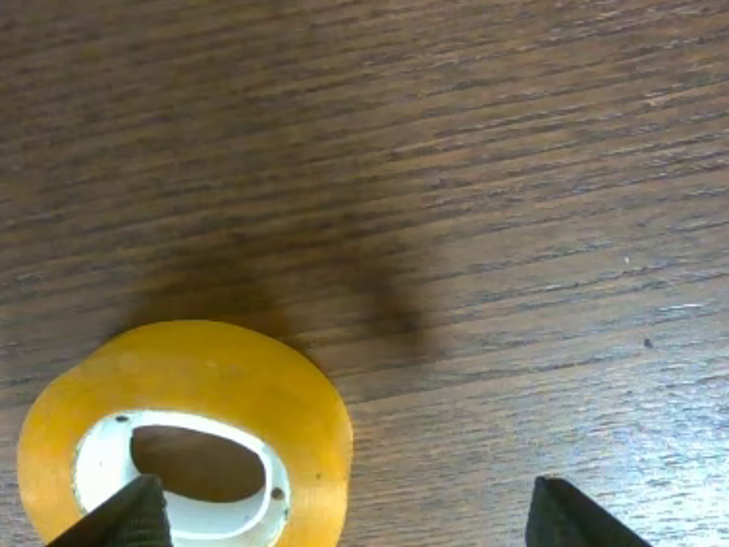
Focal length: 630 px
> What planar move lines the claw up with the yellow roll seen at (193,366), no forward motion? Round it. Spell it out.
Three centimetres left, one centimetre up.
